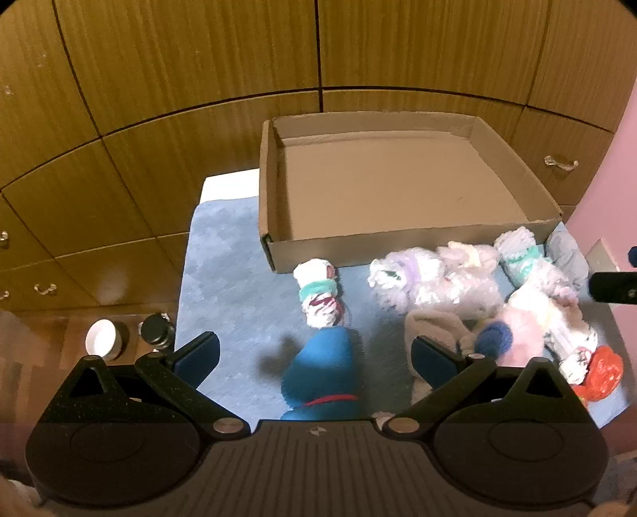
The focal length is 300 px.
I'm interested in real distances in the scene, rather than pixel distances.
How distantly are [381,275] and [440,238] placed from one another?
0.07 meters

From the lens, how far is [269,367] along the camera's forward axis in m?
0.22

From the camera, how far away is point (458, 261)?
0.24m

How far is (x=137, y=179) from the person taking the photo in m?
0.41

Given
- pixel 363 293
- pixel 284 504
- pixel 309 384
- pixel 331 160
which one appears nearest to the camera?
pixel 284 504

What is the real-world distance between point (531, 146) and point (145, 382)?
604mm

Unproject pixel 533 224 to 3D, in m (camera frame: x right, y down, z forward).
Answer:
(0.232, -0.052, 0.243)

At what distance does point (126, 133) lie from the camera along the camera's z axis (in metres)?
0.33

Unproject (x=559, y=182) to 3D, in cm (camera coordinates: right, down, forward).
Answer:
(53.4, -19.8, 44.8)

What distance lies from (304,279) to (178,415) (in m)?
0.19

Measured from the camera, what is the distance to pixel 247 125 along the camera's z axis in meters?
0.36

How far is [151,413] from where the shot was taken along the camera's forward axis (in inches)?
2.34

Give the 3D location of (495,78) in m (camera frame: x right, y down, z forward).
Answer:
(0.253, -0.270, 0.282)

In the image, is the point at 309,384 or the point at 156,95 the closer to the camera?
the point at 309,384

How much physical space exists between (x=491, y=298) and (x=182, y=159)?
43.5cm

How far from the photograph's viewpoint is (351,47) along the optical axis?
0.890 ft

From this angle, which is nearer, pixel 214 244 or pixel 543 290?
pixel 543 290

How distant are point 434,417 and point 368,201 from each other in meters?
0.28

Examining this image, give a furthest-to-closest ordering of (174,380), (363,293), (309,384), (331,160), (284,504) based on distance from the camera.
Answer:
1. (331,160)
2. (363,293)
3. (309,384)
4. (174,380)
5. (284,504)

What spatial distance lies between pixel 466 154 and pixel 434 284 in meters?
0.26

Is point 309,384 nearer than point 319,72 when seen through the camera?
Yes

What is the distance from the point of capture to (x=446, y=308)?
8.37 inches

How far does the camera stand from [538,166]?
1.386 feet
